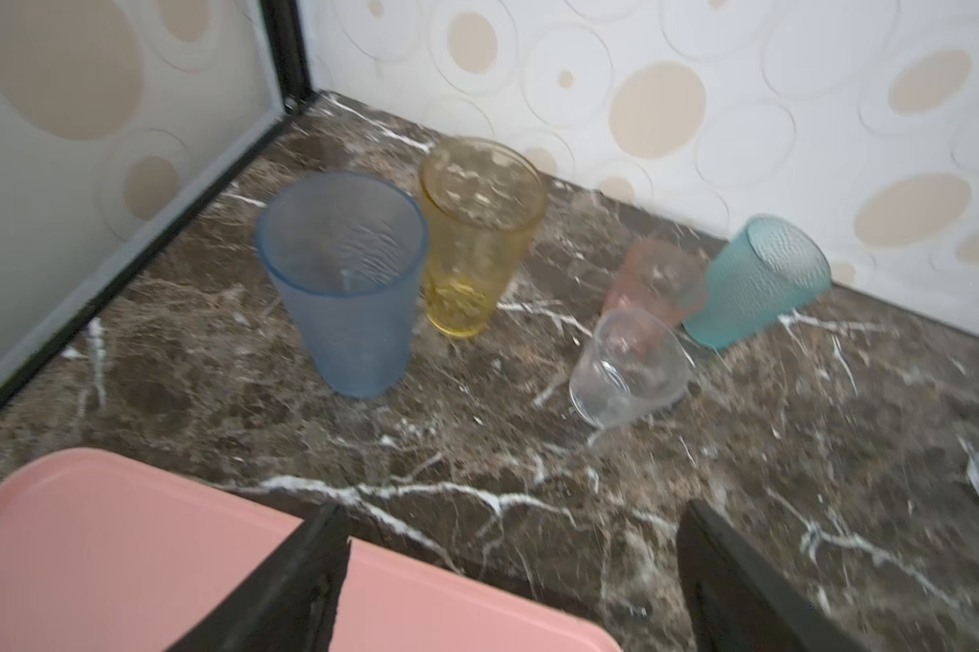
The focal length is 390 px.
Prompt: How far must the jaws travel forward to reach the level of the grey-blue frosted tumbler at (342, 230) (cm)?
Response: 17.6 cm

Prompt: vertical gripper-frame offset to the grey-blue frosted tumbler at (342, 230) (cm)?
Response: Up 1.7 cm

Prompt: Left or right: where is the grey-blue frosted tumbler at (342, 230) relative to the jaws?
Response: Left

